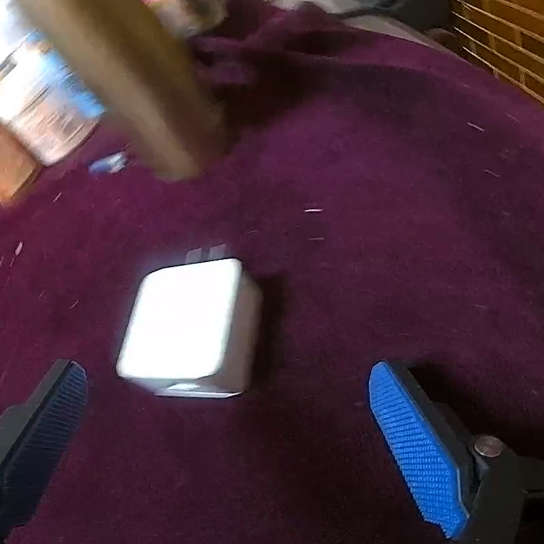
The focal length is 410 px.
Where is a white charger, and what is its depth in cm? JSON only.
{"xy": [191, 325], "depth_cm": 15.0}
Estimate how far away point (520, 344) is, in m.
0.10
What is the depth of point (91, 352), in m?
0.20
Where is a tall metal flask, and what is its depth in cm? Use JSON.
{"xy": [109, 39], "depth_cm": 18.4}
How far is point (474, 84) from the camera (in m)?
0.15
